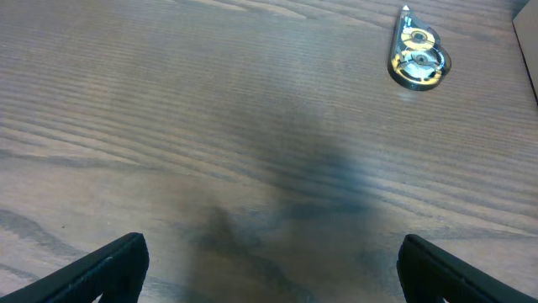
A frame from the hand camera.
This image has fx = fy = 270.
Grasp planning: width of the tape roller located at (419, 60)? roughly 55 mm
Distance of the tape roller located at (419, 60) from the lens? roughly 225 mm
